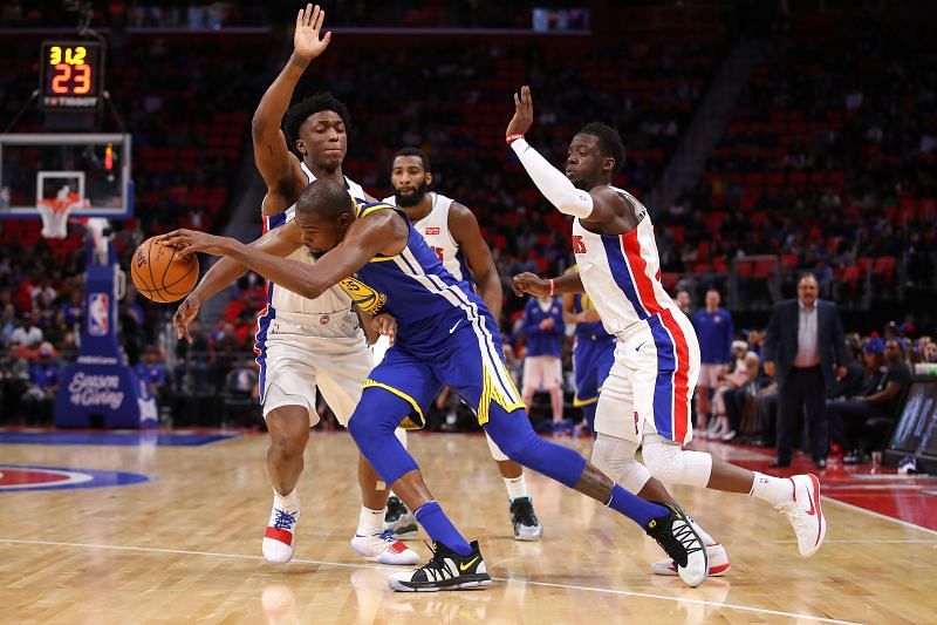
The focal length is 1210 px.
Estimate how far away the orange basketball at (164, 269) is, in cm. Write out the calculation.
Opposite edges: (130, 268), (199, 268)
Physical span ≈ 27.0 cm
Span in the image = 199 - 130 = 69 px
Distance from the camera = focal length · physical span / span in the image = 1210 · 27.0 / 69 = 473.5 cm
